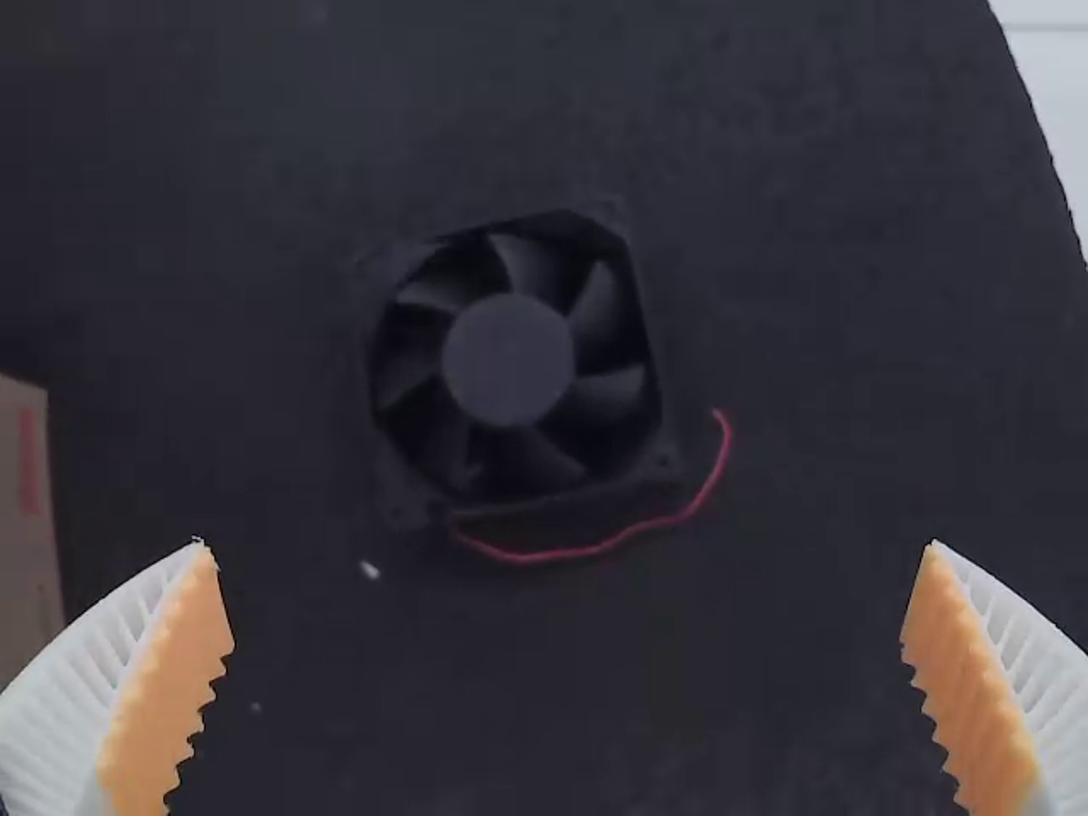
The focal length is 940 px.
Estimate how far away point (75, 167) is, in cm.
36.5
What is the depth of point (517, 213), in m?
0.334
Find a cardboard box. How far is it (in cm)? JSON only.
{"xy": [31, 612], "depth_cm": 30.6}
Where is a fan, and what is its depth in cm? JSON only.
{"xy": [515, 391], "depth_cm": 29.4}
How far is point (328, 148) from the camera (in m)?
0.350
